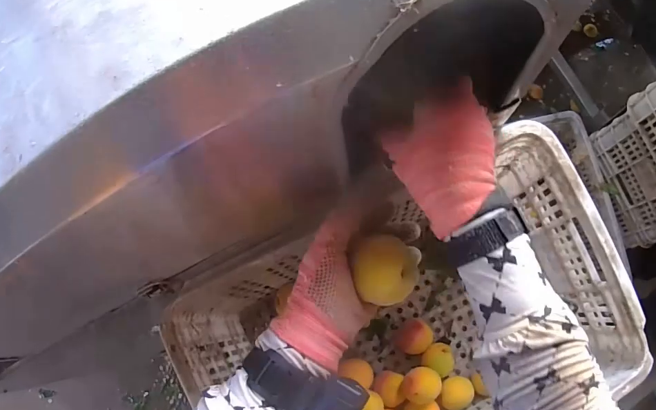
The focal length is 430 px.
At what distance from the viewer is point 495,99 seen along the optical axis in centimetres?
40.8

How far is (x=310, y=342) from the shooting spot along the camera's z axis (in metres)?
0.322

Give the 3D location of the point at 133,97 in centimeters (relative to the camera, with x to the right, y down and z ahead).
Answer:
(-10.0, -5.8, 19.9)

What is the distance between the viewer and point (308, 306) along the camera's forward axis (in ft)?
1.059

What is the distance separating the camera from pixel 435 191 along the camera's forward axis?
0.305m

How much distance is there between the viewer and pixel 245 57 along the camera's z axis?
0.206m

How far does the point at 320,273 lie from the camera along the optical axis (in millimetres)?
328

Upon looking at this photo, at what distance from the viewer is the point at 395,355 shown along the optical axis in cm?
67.1

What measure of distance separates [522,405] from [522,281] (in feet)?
0.313

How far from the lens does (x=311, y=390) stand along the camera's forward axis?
1.016 ft

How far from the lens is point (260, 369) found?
1.027 feet

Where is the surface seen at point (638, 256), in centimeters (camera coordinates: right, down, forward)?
(103.8, 14.3, 113.5)

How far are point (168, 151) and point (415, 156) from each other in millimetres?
176

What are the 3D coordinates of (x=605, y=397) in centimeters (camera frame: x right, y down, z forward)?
(21.4, 14.2, 24.9)
